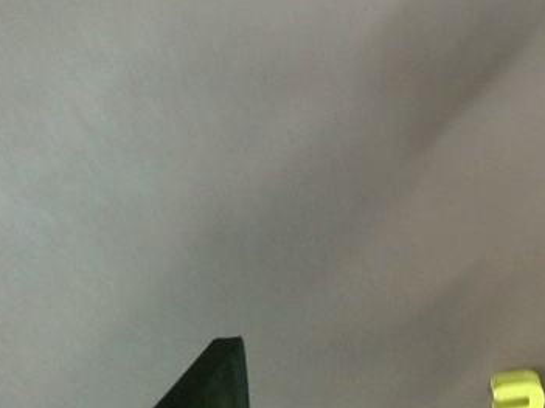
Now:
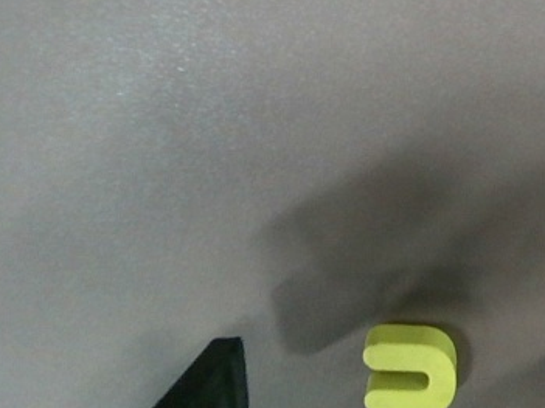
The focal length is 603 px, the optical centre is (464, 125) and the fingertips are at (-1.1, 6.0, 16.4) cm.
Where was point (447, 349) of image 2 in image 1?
[538, 381]
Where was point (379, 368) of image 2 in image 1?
[502, 398]
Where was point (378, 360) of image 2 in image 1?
[501, 394]
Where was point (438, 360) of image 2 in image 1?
[534, 388]
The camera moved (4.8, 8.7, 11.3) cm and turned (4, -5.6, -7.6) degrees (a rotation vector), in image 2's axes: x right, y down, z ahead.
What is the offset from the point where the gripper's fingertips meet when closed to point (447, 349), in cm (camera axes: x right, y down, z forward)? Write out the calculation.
In image 1: (538, 381)
Lens distortion: small
With the camera's turn undone = (538, 381) rotated by (-4, 5.6, 7.6) degrees = (563, 448)
Parallax in x = 563 - 447 = 116 px
Pixels from centre = 563 - 464 = 99 px
Depth = (focal length * move right - pixels from centre * move ahead) / parallax = (603 * 4.8 - 99 * 11.3) / 116 = (2894.4 - 1118.7) / 116 = 1775.7 / 116 = 15.3 cm
Right of the camera = (x - centre x) * depth / focal length = (447 - 464) * 15.3 / 603 = -0.4 cm
Down from the camera = (y - centre y) * depth / focal length = (349 - 125) * 15.3 / 603 = 5.7 cm
Offset = (right, down, depth) - fingertips = (-0.4, 5.7, 15.3) - (-1.1, 6.0, 16.4) = (0.7, -0.3, -1.1) cm
Between the fingers? yes
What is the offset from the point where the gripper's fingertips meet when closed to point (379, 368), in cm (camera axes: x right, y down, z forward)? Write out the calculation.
In image 1: (502, 398)
Lens distortion: small
With the camera's turn undone = (502, 398) rotated by (-4, 5.6, 7.6) degrees = (523, 460)
Parallax in x = 523 - 379 = 144 px
Pixels from centre = 523 - 464 = 59 px
Depth = (focal length * move right - pixels from centre * move ahead) / parallax = (603 * 4.8 - 59 * 11.3) / 144 = (2894.4 - 666.7) / 144 = 2227.7 / 144 = 15.5 cm
Right of the camera = (x - centre x) * depth / focal length = (379 - 464) * 15.5 / 603 = -2.2 cm
Down from the camera = (y - centre y) * depth / focal length = (368 - 125) * 15.5 / 603 = 6.2 cm
Offset = (right, down, depth) - fingertips = (-2.2, 6.2, 15.5) - (-1.1, 6.0, 16.4) = (-1.1, 0.2, -0.9) cm
Between the fingers? yes
